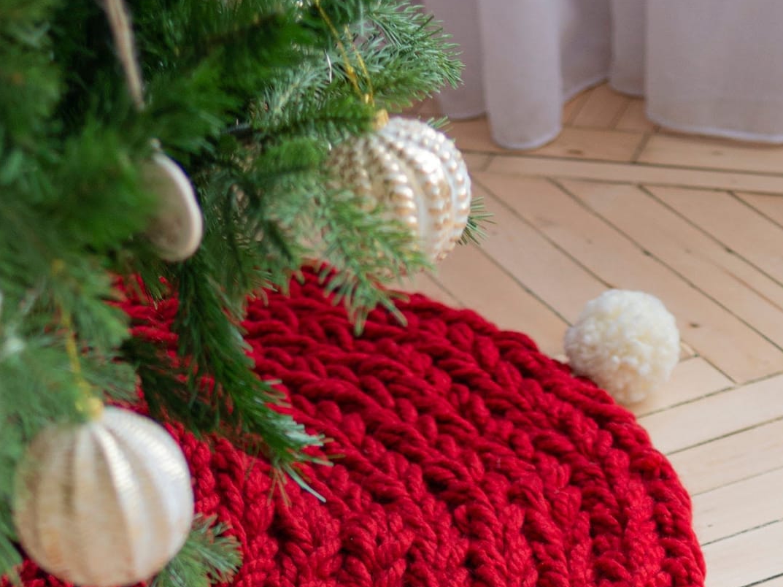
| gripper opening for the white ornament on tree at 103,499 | 73 millimetres |
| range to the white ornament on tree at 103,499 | 970 millimetres |
